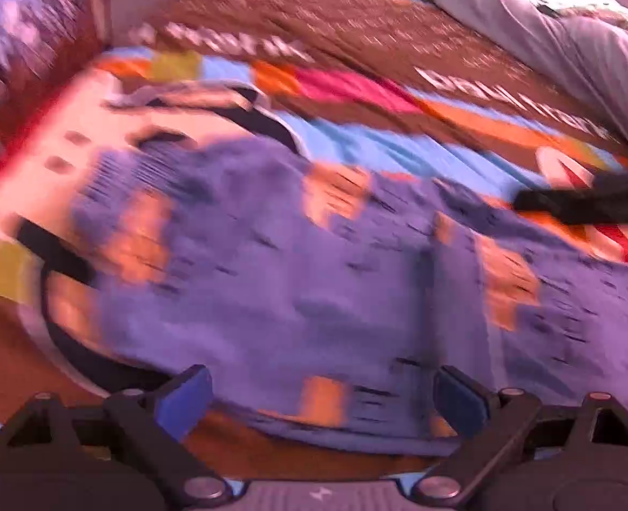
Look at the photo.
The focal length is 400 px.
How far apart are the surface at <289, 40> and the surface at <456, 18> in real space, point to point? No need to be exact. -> Straight line: 0.73 meters.
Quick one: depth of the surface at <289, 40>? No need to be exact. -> Approximately 0.55 meters.
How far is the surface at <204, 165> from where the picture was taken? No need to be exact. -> Looks like 0.23 meters.
